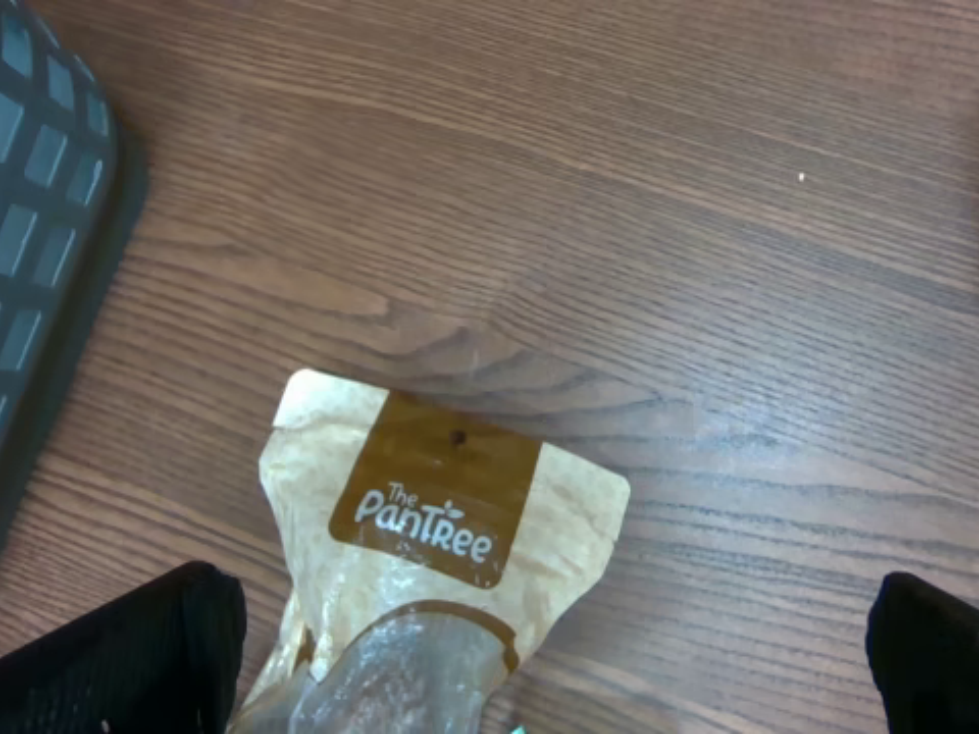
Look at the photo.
### do i go right to grab the grey basket at (5, 125)? (Y/N)
N

### Is the gripper going to be short of the brown snack pouch at (449, 520) even after moving 300 mm in the direction it points? (Y/N)
N

### Compute the up-down displacement of the grey basket at (5, 125) from the gripper's pointing axis in the gripper's frame. (Unit: millimetres) Use signs: + is down.
-48

### What forward advance puts the fingertips level with the grey basket at (5, 125)? (Unit: millimetres)
166

### how far left-right is the brown snack pouch at (449, 520) relative to the hand
(Unit: millimetres) Positive means right.
-37

